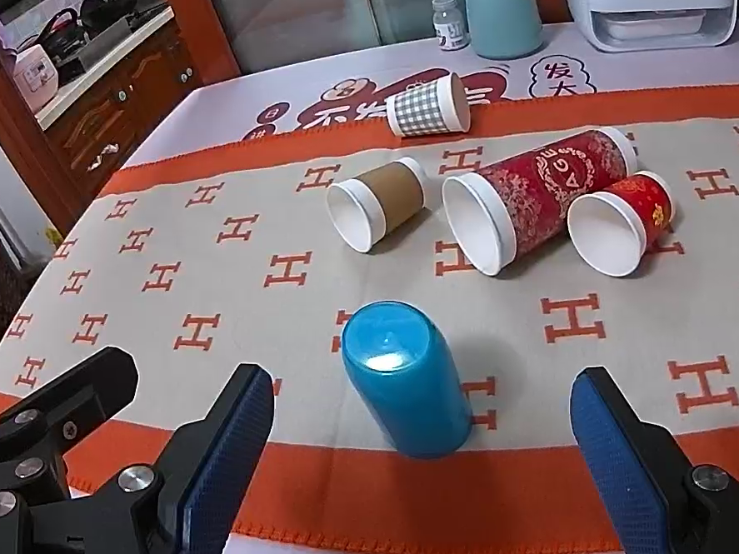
Which way across the photo must the tall red patterned cup located at (x=507, y=207) be dragged so that it reaches the brown paper cup located at (x=368, y=204)? Answer right or left.
Options: right | left
Answer:
left
To drag the brown paper cup located at (x=368, y=204) across to the blue cup located at (x=396, y=354), does it go up or down in the image?
Options: down | up
Answer:
down
To bring the blue cup located at (x=396, y=354) to the tall red patterned cup located at (x=507, y=207), should the robot move it toward the left or the right side of the image?
Options: right | left
Answer:
right
